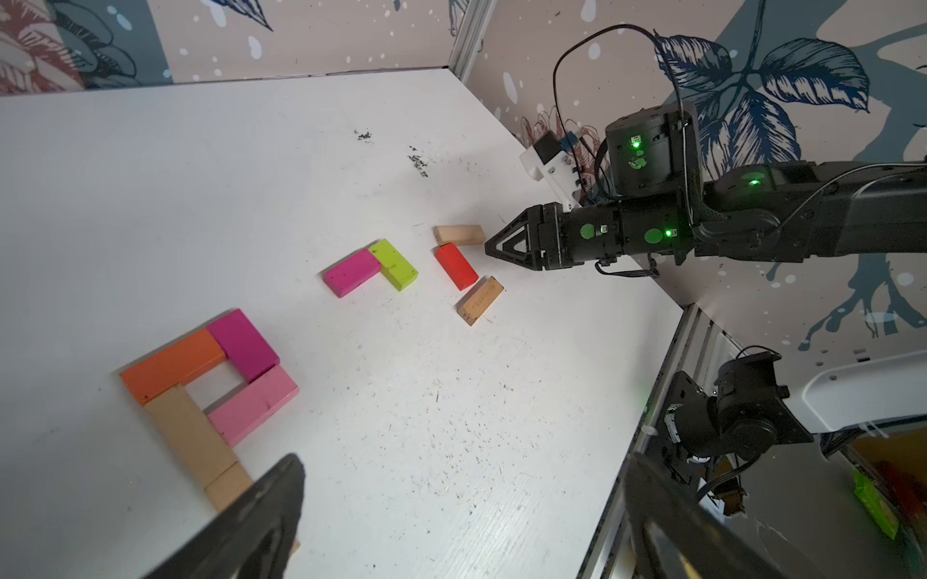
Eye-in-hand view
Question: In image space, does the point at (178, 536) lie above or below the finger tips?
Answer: below

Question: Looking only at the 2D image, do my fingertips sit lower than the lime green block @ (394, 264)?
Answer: yes

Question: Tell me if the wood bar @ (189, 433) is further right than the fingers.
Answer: no

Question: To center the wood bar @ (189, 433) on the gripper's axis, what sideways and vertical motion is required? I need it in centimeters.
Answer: left: 20 centimeters / down: 12 centimeters

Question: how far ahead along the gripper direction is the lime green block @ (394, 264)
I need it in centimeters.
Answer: 30 centimeters

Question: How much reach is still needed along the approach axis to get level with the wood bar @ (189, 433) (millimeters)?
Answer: 107 millimeters

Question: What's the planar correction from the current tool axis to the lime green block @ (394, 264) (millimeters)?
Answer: left: 81 millimeters / down: 71 millimeters

